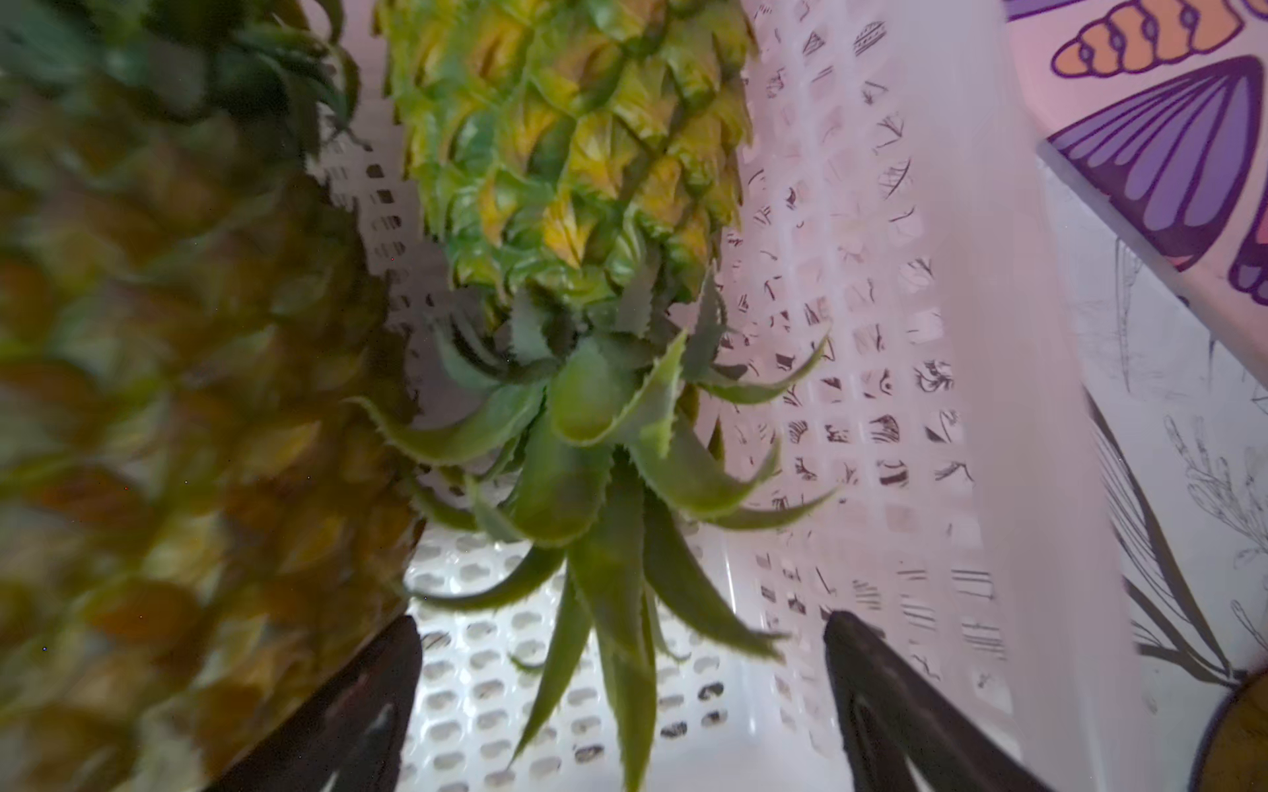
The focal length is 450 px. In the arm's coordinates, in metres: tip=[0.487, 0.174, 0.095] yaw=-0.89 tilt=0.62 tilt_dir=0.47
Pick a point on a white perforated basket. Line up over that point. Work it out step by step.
White perforated basket: pixel (891, 245)
Spot straight below the gripper: (625, 642)
Gap right in the picture ~ 0.060 m
Gap up in the picture ~ 0.082 m
Picture right, in the arm's axes = (cos(yaw), sin(yaw)) = (cos(-0.89), sin(-0.89)) = (0.629, -0.777)
Picture up, in the arm's axes = (-sin(yaw), cos(yaw)) = (0.777, 0.629)
Move = gap right * picture right + gap up * picture up = 0.060 * (0.629, -0.777) + 0.082 * (0.777, 0.629) = (0.101, 0.005) m
New position = tip + move = (0.487, 0.174) + (0.101, 0.005) = (0.588, 0.179) m
Length of the move = sqrt(0.101**2 + 0.005**2) = 0.101 m
Lined up before moving (within 0.02 m)? 0.101 >= 0.02, so no
